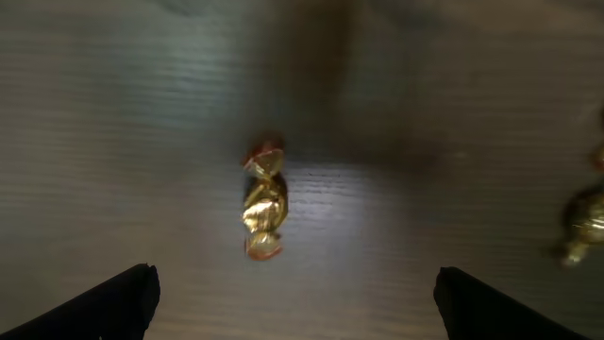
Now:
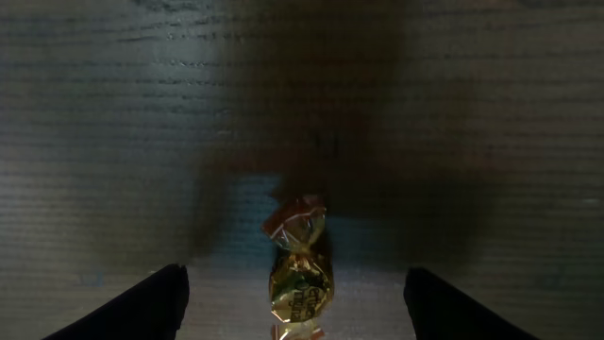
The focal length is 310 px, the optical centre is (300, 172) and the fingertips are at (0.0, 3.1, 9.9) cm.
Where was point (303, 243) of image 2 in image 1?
[266, 173]
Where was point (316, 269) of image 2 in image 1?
[274, 192]
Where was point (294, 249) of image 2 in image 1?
[260, 176]
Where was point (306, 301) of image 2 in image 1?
[267, 213]
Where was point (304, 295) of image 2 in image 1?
[266, 208]
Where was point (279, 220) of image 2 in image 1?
[251, 157]
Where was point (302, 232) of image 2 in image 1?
[265, 166]
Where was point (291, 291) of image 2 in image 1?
[257, 204]
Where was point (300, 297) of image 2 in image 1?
[263, 210]
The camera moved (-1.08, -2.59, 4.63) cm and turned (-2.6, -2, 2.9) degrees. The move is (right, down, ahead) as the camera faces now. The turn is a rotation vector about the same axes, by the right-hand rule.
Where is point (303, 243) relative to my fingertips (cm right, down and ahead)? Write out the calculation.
Match in image 1: (266, 173)
Lens distortion: small
With the camera's turn undone = (266, 173) rotated by (2.6, 2, -2.9) degrees = (277, 160)
Shift in y = 160 - 243 = -83 px
Pixels from centre = 160 - 172 = -12 px
Depth = (focal length · move down - pixels from centre · move ahead) / shift = (310 · (-2.59) - (-12) · 4.63) / (-83) = (-802.9 - (-55.56)) / (-83) = -747.34 / (-83) = 9.0 cm
Right of the camera = (x - centre x) · depth / focal length = (303 - 300) · 9.0 / 310 = 0.1 cm
Down from the camera = (y - centre y) · depth / focal length = (243 - 172) · 9.0 / 310 = 2.1 cm
Offset = (right, down, depth) - fingertips = (0.1, 2.1, 9.0) - (0.0, 3.1, 9.9) = (0.1, -1.0, -0.9) cm
Between the fingers? maybe
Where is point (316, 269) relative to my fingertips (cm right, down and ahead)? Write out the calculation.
Match in image 1: (274, 192)
Lens distortion: small
With the camera's turn undone = (274, 192) rotated by (2.6, 2, -2.9) degrees = (286, 179)
Shift in y = 179 - 269 = -90 px
Pixels from centre = 179 - 172 = 7 px
Depth = (focal length · move down - pixels from centre · move ahead) / shift = (310 · (-2.59) - 7 · 4.63) / (-90) = (-802.9 - 32.41) / (-90) = -835.31 / (-90) = 9.3 cm
Right of the camera = (x - centre x) · depth / focal length = (316 - 300) · 9.3 / 310 = 0.5 cm
Down from the camera = (y - centre y) · depth / focal length = (269 - 172) · 9.3 / 310 = 2.9 cm
Offset = (right, down, depth) - fingertips = (0.5, 2.9, 9.3) - (0.0, 3.1, 9.9) = (0.5, -0.2, -0.6) cm
Between the fingers? yes
